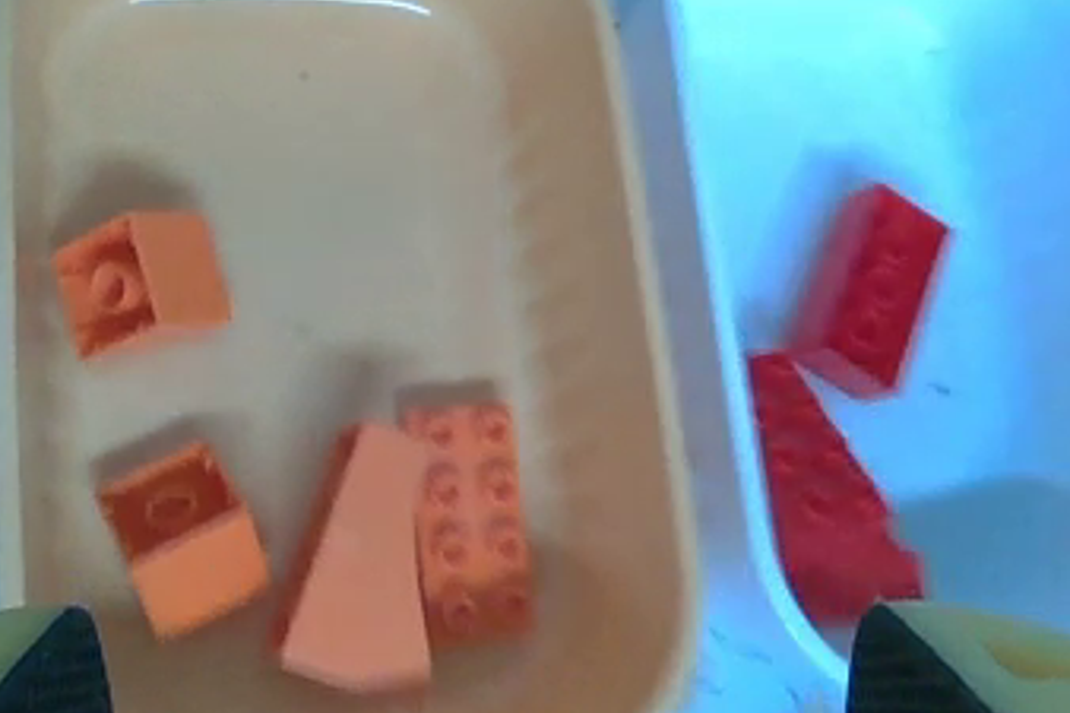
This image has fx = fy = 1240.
select left or right: which way must the orange block at x=185, y=533 move to be horizontally centred in the image?
(a) left (b) right
-> (b)
To reach the orange brick at x=466, y=518, which way would the orange block at x=185, y=533 need to slide across the image, right or left?
(a) right (b) left
-> (a)
hey, in this photo is the orange brick at x=466, y=518 on the left or right side of the white tub at x=840, y=33?
(a) left (b) right
-> (a)
In comparison to the orange block at x=185, y=533, how is the white tub at x=840, y=33 placed relative to the camera: closer or farther?
(a) farther (b) closer
-> (a)
